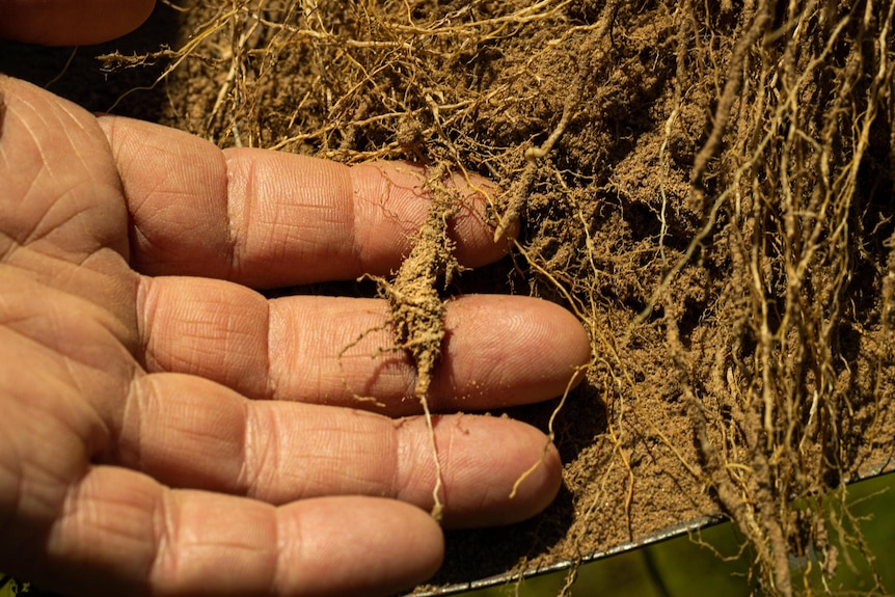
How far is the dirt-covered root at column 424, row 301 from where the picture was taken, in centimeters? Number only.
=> 22.4
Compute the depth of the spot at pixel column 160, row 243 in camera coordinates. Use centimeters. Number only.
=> 22.7
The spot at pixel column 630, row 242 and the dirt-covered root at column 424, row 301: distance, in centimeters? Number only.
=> 4.7
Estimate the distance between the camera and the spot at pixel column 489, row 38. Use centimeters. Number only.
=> 24.8
